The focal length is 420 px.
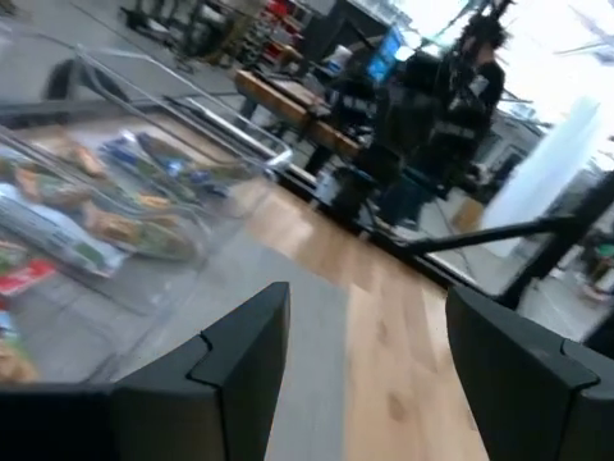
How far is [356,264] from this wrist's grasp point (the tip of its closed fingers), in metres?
0.528

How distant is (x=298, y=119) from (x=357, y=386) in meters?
1.523

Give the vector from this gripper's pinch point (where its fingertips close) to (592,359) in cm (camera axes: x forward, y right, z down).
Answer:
(-4.5, 2.8, 0.1)

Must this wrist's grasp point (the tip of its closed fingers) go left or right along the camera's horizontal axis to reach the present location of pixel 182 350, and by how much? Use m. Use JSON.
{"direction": "left", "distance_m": 0.039}

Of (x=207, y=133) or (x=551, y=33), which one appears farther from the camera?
(x=551, y=33)

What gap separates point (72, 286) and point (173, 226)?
0.146 meters

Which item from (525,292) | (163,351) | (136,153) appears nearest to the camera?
(163,351)

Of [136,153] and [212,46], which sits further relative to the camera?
[212,46]

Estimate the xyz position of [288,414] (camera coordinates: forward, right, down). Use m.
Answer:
(0.314, -0.014, 0.139)

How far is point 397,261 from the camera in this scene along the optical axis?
746 mm

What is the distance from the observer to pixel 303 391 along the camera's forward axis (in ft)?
1.127

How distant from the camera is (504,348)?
75 millimetres

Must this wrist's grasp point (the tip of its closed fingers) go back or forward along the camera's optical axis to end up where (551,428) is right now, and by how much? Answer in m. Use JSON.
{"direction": "back", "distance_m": 0.047}

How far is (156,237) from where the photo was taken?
0.413 meters

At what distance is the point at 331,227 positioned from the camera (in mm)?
712

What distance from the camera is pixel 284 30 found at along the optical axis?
4.335m

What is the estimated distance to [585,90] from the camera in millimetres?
3976

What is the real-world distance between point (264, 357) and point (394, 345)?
43.6 centimetres

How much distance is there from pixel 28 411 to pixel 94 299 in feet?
1.014

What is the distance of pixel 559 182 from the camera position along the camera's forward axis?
404.1 cm

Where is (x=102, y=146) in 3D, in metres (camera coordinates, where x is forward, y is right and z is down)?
(0.518, -0.245, -0.101)

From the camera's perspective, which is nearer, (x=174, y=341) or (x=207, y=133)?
(x=174, y=341)

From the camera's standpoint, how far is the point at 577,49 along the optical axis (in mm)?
4004

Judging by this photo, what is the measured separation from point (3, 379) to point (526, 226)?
28.79 inches

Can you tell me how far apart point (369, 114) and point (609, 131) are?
4487mm

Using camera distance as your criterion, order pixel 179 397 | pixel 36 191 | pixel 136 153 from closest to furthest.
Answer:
pixel 179 397
pixel 36 191
pixel 136 153

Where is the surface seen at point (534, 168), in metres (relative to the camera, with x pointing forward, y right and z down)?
(4.142, 2.368, -0.647)
